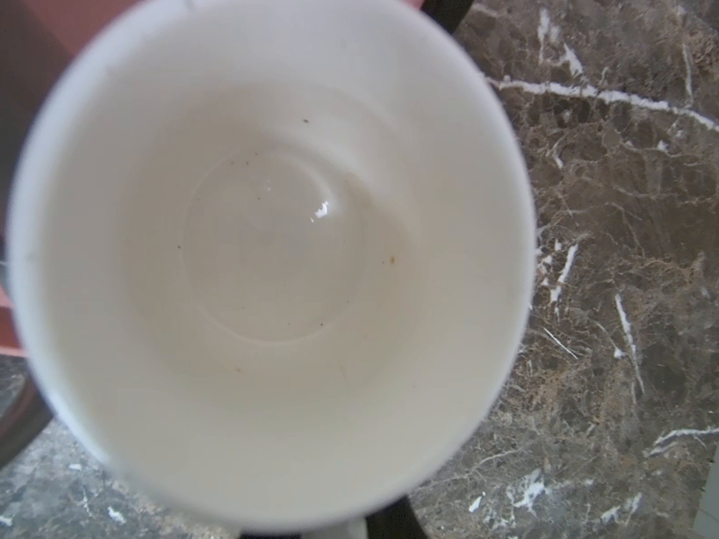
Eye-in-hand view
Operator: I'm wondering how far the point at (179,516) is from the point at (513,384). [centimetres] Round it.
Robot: Close to 20cm.
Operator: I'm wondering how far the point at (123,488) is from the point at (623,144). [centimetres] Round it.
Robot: Close to 34cm.
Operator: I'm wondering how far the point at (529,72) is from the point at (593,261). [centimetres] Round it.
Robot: Close to 12cm.
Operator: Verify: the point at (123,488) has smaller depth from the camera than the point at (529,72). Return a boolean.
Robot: true
